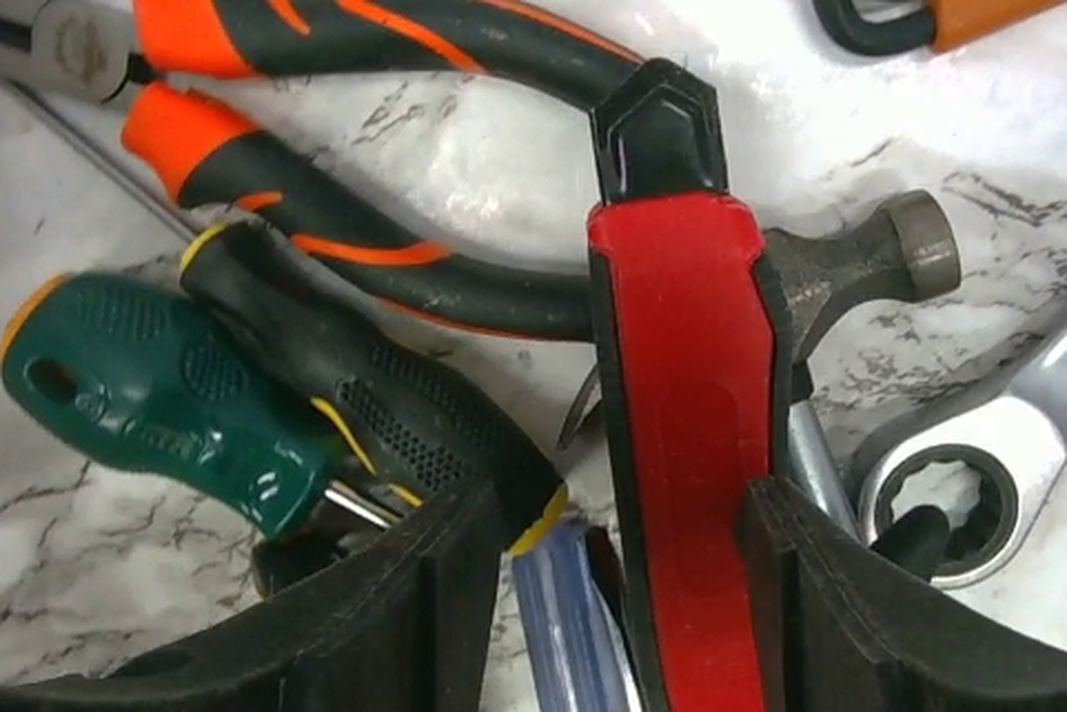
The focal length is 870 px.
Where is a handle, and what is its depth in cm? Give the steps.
Pixel: (424, 431)
Opposite edges: (192, 247), (548, 527)
Size in pixels = sqrt((548 - 192)^2 + (527 - 247)^2) = 453 px
True size ≈ 8.3 cm
Distance from the camera = focal length * true size / size in pixels = 870 * 8.3 / 453 = 15.9 cm
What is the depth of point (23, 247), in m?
0.175
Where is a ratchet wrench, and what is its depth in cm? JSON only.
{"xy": [1017, 424], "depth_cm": 16.9}
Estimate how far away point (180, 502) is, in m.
0.189
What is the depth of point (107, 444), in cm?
15.5
